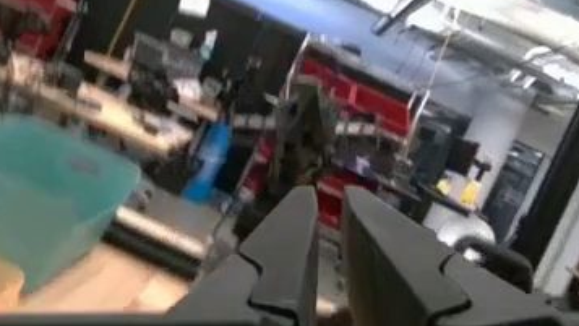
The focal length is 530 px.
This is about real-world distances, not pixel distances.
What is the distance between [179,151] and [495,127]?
3.675 metres

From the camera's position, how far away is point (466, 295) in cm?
6.3

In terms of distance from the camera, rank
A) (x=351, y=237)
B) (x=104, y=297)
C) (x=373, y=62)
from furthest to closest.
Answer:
(x=373, y=62) > (x=104, y=297) > (x=351, y=237)

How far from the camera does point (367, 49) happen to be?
16.317 ft

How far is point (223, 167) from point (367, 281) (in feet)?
15.426

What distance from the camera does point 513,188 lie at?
4892 mm

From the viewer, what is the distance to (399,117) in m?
4.646

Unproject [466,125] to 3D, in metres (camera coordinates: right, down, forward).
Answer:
(1.668, -0.359, 4.962)

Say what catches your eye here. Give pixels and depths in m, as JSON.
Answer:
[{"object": "teal bin", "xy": [10, 193], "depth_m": 0.497}]

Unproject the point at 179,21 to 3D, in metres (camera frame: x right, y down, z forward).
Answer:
(-1.029, -1.319, 4.798)

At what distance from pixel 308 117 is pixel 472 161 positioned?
365.5cm

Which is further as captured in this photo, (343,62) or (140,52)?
(343,62)

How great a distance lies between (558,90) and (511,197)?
116.8cm

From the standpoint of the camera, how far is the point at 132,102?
2.788 m

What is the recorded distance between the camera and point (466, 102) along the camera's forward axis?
4.959 meters

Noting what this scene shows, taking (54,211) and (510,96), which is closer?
(54,211)

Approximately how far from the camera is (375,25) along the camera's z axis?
4973mm

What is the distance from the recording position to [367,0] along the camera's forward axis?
194.42 inches
